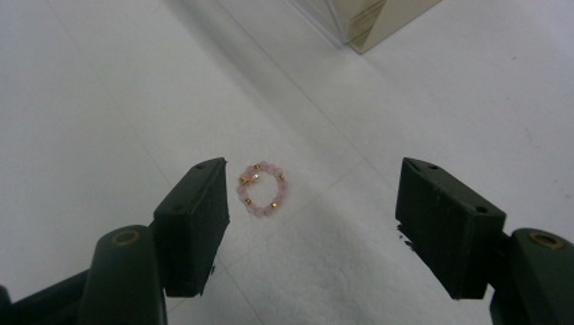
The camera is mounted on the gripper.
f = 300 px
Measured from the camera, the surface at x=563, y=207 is 0.155m away.
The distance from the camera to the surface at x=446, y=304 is 0.138m.
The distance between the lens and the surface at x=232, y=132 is 0.166m.
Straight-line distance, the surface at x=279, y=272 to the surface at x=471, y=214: 0.096m.
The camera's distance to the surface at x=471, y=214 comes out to 0.068m.
